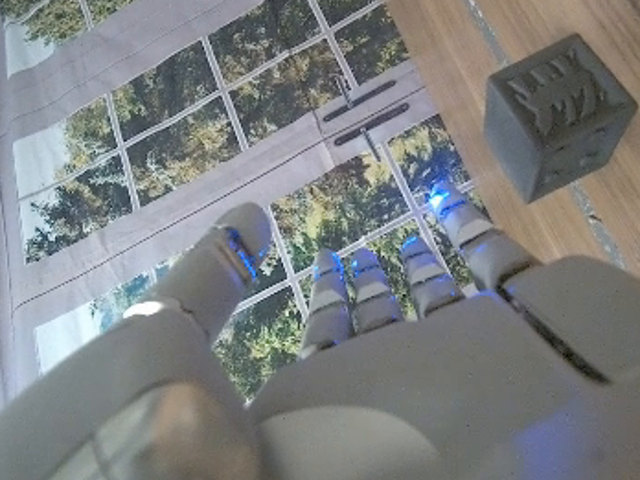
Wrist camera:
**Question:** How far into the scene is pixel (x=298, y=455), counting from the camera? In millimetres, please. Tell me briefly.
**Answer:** Depth: 62 mm.

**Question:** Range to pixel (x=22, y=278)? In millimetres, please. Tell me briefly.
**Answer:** Approximately 707 mm.

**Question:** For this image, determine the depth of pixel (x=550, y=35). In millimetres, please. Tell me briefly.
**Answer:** Depth: 229 mm.

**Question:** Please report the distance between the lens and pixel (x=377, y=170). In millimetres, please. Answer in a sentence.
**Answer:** It's roughly 591 mm from the lens.

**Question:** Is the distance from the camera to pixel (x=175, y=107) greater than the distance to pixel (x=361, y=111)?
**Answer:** Yep

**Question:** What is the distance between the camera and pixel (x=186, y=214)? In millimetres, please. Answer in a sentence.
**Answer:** It's 661 mm away.

